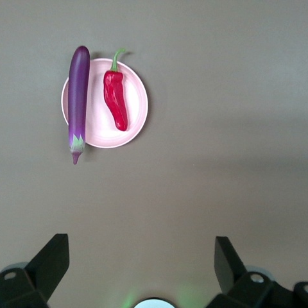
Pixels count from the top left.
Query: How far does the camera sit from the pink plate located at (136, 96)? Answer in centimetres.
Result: Estimated at 56.8 cm.
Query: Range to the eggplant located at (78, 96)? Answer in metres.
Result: It's roughly 0.523 m from the lens.
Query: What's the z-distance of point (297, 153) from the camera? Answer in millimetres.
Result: Around 580 mm.
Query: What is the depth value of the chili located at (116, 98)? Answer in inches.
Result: It's roughly 21.4 in from the lens.
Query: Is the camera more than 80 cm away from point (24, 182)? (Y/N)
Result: N.
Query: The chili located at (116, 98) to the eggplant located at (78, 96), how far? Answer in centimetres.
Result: approx 7.9 cm
